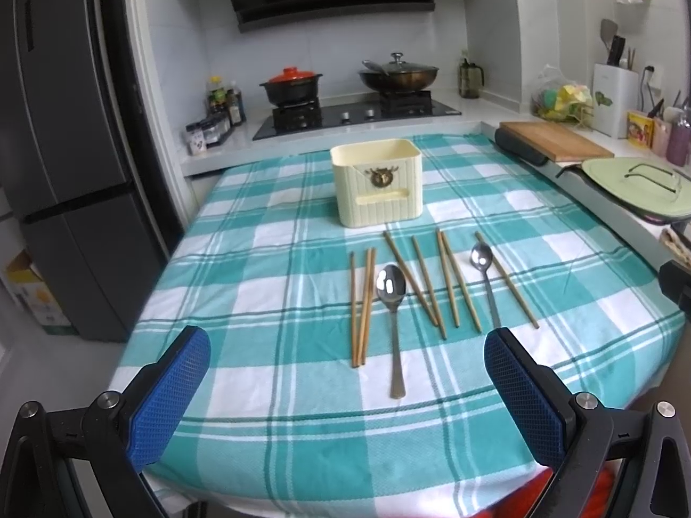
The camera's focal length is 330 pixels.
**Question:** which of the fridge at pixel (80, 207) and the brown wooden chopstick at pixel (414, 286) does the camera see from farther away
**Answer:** The fridge, it's more distant.

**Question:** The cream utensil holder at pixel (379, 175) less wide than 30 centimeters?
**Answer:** Yep.

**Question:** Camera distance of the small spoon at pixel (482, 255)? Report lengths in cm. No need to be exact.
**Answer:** Around 47 centimeters.

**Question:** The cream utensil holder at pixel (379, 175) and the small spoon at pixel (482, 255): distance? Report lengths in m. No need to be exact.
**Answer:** About 0.22 meters apart.

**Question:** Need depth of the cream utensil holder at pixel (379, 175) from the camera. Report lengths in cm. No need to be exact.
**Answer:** Approximately 56 centimeters.

